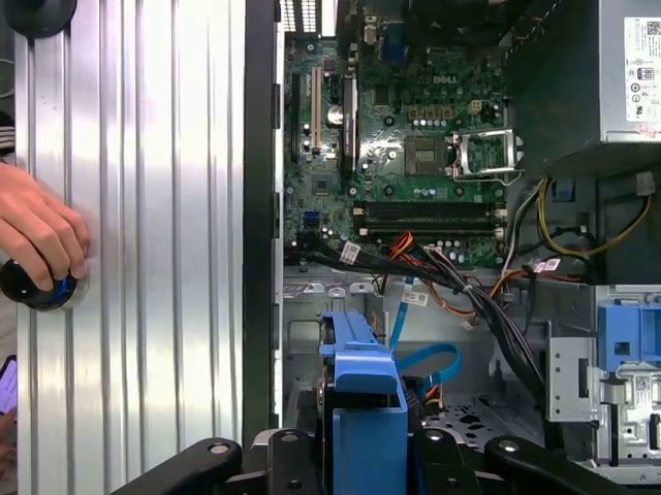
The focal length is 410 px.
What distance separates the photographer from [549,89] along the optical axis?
36.5 cm

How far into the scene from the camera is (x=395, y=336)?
0.39m

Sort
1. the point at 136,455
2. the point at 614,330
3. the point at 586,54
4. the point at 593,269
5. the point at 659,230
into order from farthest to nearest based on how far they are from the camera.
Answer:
the point at 136,455, the point at 593,269, the point at 659,230, the point at 586,54, the point at 614,330

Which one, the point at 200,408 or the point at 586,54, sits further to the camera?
the point at 200,408

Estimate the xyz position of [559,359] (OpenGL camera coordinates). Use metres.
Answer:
(0.166, -0.077, -0.291)

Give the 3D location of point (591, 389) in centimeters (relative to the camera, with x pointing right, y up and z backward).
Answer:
(18.9, -9.9, -29.2)

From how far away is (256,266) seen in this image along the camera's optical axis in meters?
0.28

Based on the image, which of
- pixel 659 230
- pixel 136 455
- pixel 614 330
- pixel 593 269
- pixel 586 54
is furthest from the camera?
pixel 136 455

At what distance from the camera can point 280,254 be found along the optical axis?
28.4 centimetres

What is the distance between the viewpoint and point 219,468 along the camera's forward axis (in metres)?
0.10

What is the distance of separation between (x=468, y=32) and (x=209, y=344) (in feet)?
1.33

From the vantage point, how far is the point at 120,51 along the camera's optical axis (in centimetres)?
45.1

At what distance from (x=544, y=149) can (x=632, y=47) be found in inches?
3.79

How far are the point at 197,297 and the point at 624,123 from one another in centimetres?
41.7

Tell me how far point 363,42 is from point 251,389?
35.9cm

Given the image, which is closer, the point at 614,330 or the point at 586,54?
the point at 614,330

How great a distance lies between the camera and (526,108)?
16.01 inches

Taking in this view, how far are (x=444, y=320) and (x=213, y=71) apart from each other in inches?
14.79

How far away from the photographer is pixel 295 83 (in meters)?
0.43

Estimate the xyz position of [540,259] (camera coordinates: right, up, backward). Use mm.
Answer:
(232, -8, -444)

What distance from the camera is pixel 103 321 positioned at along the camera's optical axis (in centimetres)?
44.7

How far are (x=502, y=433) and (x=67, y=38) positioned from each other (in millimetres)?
611

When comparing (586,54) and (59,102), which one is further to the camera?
(59,102)
